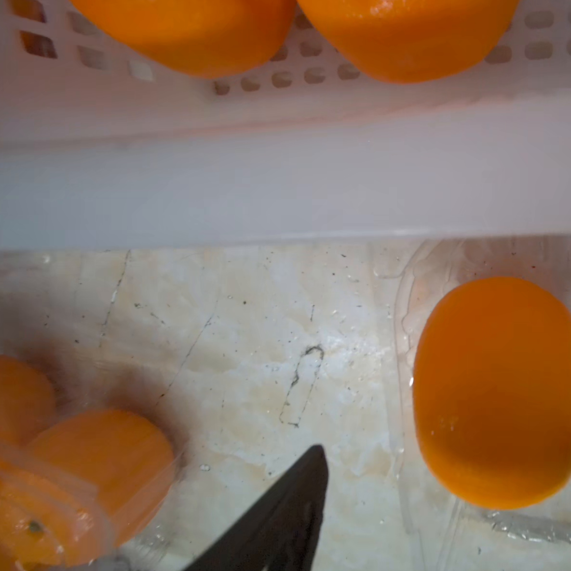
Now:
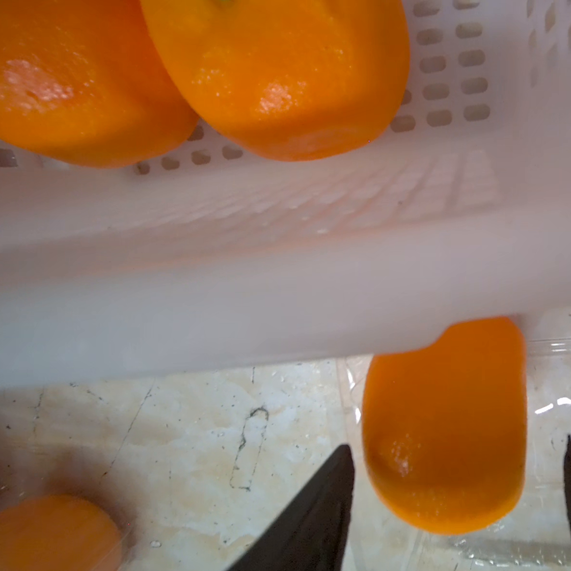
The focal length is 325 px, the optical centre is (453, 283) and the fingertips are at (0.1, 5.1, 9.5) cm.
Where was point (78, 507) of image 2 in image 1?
[137, 424]
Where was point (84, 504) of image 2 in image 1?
[142, 421]
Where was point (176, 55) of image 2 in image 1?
out of view
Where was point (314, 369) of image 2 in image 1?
[373, 312]
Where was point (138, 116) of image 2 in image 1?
[239, 17]
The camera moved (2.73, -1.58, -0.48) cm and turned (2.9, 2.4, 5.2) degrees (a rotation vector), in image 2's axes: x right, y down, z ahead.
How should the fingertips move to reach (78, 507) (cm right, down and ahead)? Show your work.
In image 1: (137, 424)
Lens distortion: small
Corrected for the turn = (137, 424) rotated by (-2.9, -2.4, -5.2) degrees = (116, 482)
Shift in x = 116 − 78 = 38 px
Pixels from centre = 116 − 453 = -337 px
Depth = (focal length × move right − pixels from centre × move ahead) / shift = (325 × 2.73 − (-337) × (-0.48)) / 38 = (887.25 − 161.76) / 38 = 725.49 / 38 = 19.1 cm
Right of the camera ≈ -22.1 cm
Down from the camera ≈ 12.3 cm
From the fingertips = (right, down, depth) − fingertips = (-22.1, 12.3, 19.1) − (0.1, 5.1, 9.5) = (-22.2, 7.2, 9.6) cm
If I closed now, would that point be between the fingertips? no
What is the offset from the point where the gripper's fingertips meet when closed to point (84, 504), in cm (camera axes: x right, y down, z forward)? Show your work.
In image 1: (142, 421)
Lens distortion: small
Corrected for the turn = (142, 421) rotated by (-2.9, -2.4, -5.2) degrees = (122, 478)
Shift in x = 122 − 84 = 38 px
Pixels from centre = 122 − 453 = -331 px
Depth = (focal length × move right − pixels from centre × move ahead) / shift = (325 × 2.73 − (-331) × (-0.48)) / 38 = (887.25 − 158.88) / 38 = 728.37 / 38 = 19.2 cm
Right of the camera ≈ -21.9 cm
Down from the camera ≈ 12.2 cm
From the fingertips = (right, down, depth) − fingertips = (-21.9, 12.2, 19.2) − (0.1, 5.1, 9.5) = (-22.0, 7.1, 9.7) cm
If I closed now, would that point be between the fingertips? no
